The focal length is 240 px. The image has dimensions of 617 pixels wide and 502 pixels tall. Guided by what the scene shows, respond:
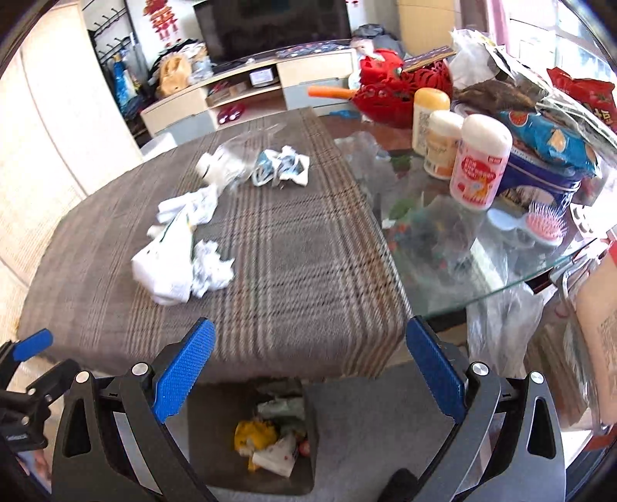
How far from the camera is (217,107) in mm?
1353

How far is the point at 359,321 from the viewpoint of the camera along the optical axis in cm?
17.9

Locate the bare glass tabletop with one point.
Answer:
[482,255]

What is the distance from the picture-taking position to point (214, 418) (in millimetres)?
387

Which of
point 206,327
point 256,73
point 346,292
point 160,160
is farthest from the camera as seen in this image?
point 256,73

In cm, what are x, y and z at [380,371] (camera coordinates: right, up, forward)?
(9.1, -14.5, 26.0)

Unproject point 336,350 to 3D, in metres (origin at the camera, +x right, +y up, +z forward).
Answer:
(0.023, -0.078, 0.183)

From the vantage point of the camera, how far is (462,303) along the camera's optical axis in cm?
17.4

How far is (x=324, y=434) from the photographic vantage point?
15.95 inches

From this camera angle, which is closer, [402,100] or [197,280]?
[197,280]

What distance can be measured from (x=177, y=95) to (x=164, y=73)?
0.243 m

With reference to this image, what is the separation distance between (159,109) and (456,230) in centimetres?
176.3

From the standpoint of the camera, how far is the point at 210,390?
0.378 metres

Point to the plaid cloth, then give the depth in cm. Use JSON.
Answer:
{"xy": [301, 251], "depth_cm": 23.1}

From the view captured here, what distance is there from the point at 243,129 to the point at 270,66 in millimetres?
1108

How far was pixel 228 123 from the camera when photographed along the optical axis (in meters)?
1.406

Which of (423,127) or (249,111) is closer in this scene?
(423,127)

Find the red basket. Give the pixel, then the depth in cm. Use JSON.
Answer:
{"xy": [397, 93], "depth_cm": 28.1}

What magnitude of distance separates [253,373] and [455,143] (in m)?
0.338

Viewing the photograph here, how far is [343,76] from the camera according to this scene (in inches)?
46.10
